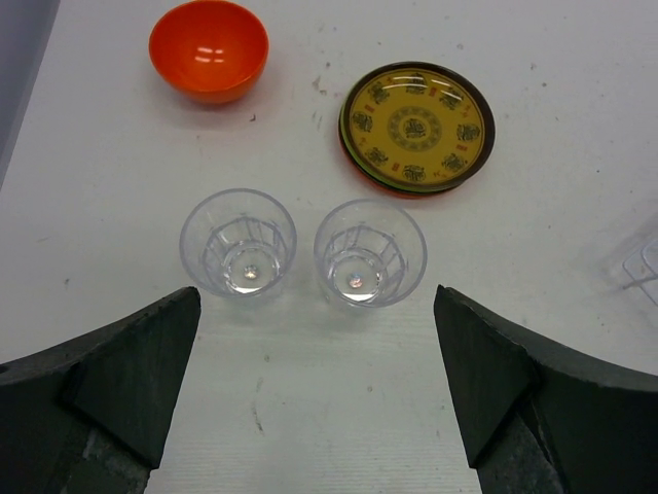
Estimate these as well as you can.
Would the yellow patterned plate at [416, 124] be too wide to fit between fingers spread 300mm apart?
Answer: no
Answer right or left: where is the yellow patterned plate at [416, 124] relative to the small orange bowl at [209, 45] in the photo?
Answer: right
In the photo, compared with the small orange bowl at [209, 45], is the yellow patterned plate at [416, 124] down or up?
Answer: down
